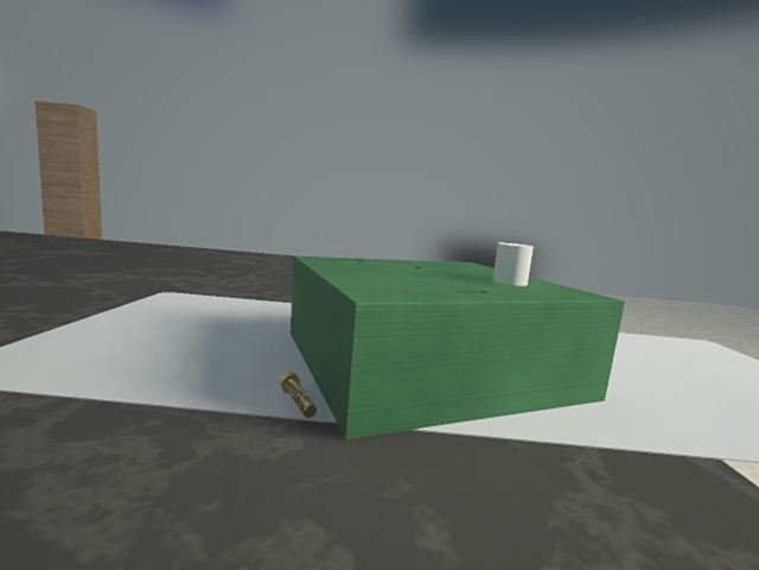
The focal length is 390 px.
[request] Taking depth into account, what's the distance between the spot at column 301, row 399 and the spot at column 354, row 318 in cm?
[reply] 7 cm
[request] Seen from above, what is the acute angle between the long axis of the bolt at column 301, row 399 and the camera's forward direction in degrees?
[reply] 30°
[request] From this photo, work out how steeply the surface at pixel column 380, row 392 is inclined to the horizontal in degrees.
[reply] 90°
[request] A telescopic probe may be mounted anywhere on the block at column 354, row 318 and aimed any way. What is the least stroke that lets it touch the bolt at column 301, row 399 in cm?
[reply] 1 cm
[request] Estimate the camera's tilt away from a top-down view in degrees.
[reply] 80°
